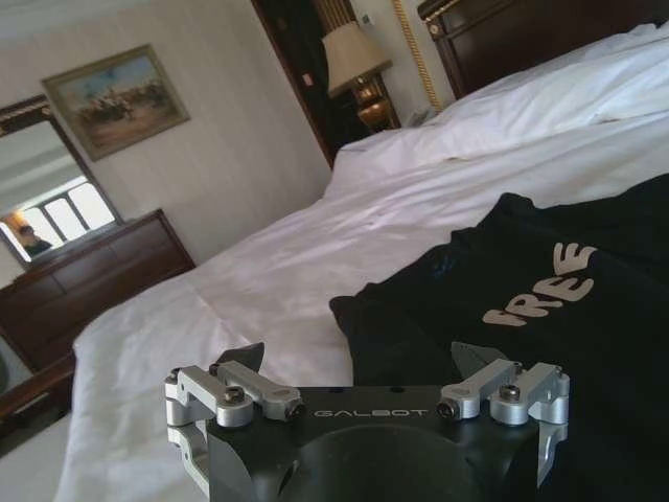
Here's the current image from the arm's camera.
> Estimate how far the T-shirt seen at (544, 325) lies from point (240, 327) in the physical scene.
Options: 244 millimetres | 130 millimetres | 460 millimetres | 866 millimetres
460 millimetres
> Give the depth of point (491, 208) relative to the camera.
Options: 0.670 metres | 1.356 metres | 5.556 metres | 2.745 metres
0.670 metres
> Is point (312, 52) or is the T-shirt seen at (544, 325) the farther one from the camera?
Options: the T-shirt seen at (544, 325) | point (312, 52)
point (312, 52)
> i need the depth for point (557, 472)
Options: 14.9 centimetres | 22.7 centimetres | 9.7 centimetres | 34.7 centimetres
22.7 centimetres
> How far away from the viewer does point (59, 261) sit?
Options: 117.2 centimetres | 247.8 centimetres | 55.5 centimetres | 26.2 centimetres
247.8 centimetres
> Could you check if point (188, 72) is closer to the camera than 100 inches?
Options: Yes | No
No
